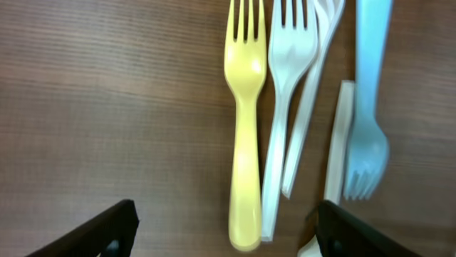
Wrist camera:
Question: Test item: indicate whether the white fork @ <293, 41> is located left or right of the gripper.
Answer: Right, no doubt.

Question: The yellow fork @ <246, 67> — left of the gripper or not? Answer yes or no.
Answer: no

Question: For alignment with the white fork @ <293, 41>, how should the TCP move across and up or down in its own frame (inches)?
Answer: The in-plane displacement from the gripper axis to the white fork @ <293, 41> amounts to 1.5 inches to the right and 2.3 inches up.

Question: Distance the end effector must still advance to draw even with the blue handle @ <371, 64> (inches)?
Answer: Roughly 3.0 inches ahead of the tips.

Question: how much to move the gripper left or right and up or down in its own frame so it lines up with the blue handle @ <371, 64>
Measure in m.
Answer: To line the gripper up with the blue handle @ <371, 64> in its own frame, it should move 0.090 meters to the right and 0.045 meters up.

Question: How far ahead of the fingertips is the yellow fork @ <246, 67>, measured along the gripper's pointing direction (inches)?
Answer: Estimated 2.8 inches.

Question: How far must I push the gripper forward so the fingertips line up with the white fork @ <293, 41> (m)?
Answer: Still 0.067 meters.

